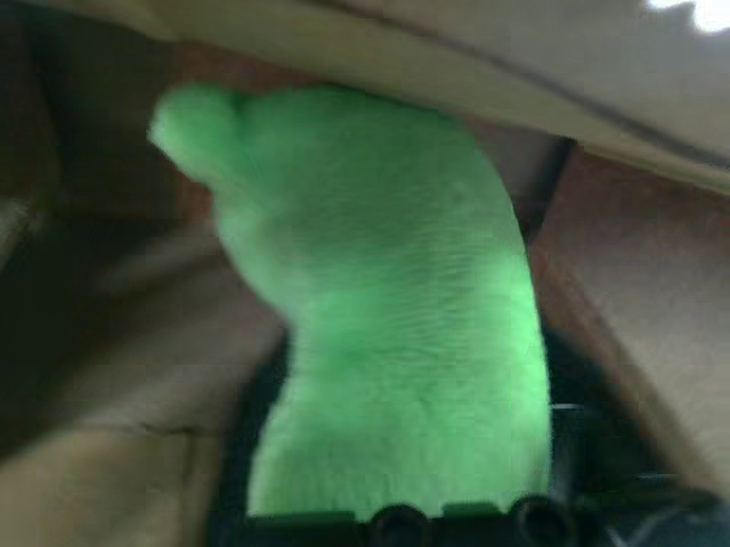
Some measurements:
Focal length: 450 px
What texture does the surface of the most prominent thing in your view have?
Soft and fuzzy
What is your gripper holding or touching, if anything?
A green plush-looking object
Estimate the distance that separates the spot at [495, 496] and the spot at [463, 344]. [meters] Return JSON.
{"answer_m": 0.022}
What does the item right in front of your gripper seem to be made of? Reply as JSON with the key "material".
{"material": "plush fabric"}
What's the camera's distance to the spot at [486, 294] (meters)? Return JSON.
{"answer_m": 0.075}
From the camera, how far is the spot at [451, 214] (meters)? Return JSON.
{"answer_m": 0.080}
